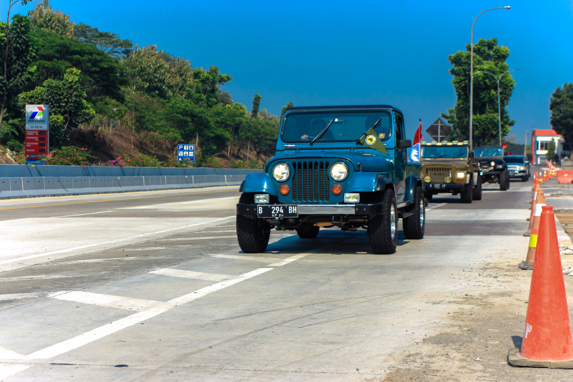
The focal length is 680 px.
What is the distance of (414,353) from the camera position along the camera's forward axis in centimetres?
475

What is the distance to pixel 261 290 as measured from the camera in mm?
7137

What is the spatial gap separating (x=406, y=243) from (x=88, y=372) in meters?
7.87

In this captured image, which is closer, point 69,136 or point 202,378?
point 202,378

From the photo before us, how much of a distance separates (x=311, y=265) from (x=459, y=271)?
6.21 feet

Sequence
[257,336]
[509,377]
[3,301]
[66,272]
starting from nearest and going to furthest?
[509,377]
[257,336]
[3,301]
[66,272]

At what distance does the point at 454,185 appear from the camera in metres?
22.7

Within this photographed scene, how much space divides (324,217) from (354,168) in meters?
0.80

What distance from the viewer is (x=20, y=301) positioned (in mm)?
6660

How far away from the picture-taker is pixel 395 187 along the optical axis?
33.8ft

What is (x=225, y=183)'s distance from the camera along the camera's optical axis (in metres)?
47.0

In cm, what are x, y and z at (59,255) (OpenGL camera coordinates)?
(-333, -95, -998)

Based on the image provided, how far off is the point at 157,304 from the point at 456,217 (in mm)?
12203

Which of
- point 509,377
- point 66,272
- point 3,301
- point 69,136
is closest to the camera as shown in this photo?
point 509,377

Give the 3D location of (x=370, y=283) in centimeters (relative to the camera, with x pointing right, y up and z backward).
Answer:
(93, -103, -757)

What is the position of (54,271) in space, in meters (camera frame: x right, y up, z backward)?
(-2.91, -1.01, -8.51)

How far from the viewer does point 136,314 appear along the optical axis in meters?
6.05

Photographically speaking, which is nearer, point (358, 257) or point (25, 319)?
point (25, 319)

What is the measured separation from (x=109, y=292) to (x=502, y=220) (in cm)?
1136

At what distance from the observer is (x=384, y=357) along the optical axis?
4.67 m

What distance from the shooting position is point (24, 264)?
9.15m

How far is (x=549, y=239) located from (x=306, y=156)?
5016 mm

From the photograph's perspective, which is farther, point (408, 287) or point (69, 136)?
point (69, 136)
